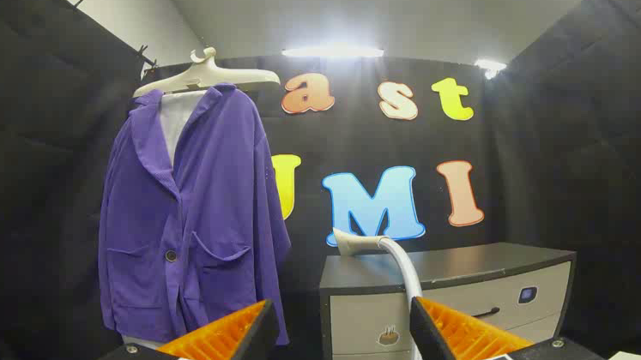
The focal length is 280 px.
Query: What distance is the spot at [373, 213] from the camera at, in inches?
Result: 39.2 in
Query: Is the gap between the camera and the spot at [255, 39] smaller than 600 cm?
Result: yes
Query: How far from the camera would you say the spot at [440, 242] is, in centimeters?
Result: 94.5 cm
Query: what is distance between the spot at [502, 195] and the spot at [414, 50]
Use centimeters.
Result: 262.1 cm
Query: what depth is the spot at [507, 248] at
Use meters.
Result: 0.617 m
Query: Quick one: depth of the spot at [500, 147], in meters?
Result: 1.036 m
